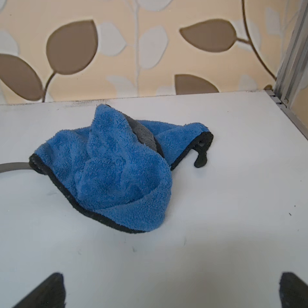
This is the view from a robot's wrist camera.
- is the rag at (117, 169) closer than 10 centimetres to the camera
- no
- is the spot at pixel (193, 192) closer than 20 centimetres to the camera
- no
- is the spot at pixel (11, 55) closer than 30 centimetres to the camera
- no
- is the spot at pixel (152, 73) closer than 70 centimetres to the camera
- yes
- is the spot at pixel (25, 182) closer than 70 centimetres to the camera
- yes
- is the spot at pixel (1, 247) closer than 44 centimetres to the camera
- yes
